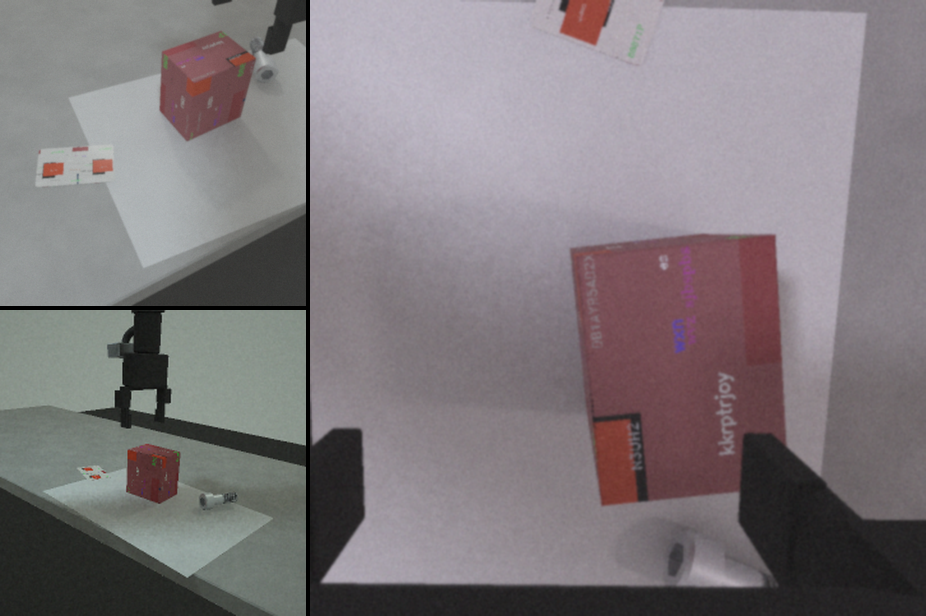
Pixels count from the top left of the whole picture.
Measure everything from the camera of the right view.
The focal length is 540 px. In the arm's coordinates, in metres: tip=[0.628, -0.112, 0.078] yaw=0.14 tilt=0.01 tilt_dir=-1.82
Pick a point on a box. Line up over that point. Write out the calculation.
Box: at (678, 361)
Going straight down, the gripper lands at: (555, 339)
Error right in the image ≈ 0.038 m
Error up in the image ≈ 0.012 m (measured parallel to the ground, though from here the point appears below the landing spot)
Image right, in the arm's axes = (cos(yaw), sin(yaw)) = (cos(0.14), sin(0.14)) = (0.990, 0.140)
Image up, in the arm's axes = (-sin(yaw), cos(yaw)) = (-0.140, 0.990)
Move = error right × image right + error up × image up = 0.038 × (0.990, 0.140) + 0.012 × (-0.140, 0.990) = (0.036, 0.017) m
New position = tip + move = (0.628, -0.112) + (0.036, 0.017) = (0.664, -0.095) m
Length of the move = √(0.036² + 0.017²) = 0.040 m
Lined up before moving (within 0.02 m)? 0.040 ≥ 0.02, so no
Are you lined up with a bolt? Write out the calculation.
Bolt: at (707, 565)
Going straight down, the gripper lands at: (555, 339)
Error right in the image ≈ 0.071 m
Error up in the image ≈ -0.100 m
Image right, in the arm's axes = (cos(yaw), sin(yaw)) = (cos(0.14), sin(0.14)) = (0.990, 0.140)
Image up, in the arm's axes = (-sin(yaw), cos(yaw)) = (-0.140, 0.990)
Move = error right × image right + error up × image up = 0.071 × (0.990, 0.140) + (-0.100) × (-0.140, 0.990) = (0.084, -0.089) m
New position = tip + move = (0.628, -0.112) + (0.084, -0.089) = (0.712, -0.201) m
Length of the move = √(0.084² + (-0.089)²) = 0.122 m
Lined up (within 0.02 m)? 0.122 ≥ 0.02, so no
